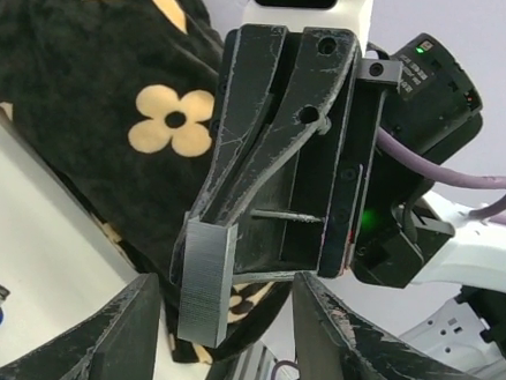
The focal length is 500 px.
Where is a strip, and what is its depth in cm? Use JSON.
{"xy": [206, 281], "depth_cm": 14.4}
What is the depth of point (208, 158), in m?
0.628
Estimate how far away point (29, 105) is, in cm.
64.1
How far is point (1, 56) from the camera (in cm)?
62.4
